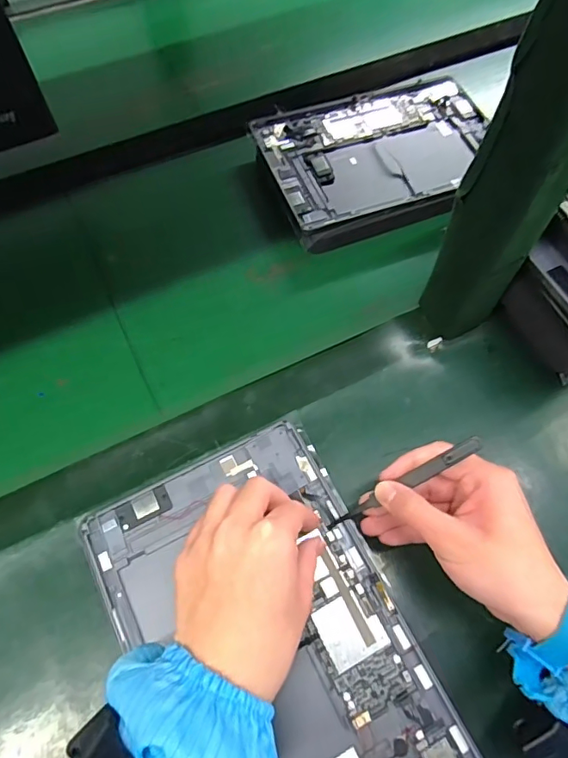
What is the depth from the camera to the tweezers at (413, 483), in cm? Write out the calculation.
Edge pixels: (326, 528), (479, 442)
Actual size across the line of sight ≈ 11.7 cm
Apparent size = √((479 − 326)² + (528 − 442)²) = 176 px
Focal length ≈ 500 px
Distance from the camera = focal length × actual size ÷ apparent size = 500 × 11.7 ÷ 176 = 33.2 cm
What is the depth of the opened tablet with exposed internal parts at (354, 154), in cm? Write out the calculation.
Edge pixels: (276, 187), (487, 120)
Actual size across the line of sight ≈ 24.0 cm
Apparent size = √((487 − 276)² + (187 − 120)²) = 221 px
Distance from the camera = focal length × actual size ÷ apparent size = 500 × 24.0 ÷ 221 = 54.3 cm
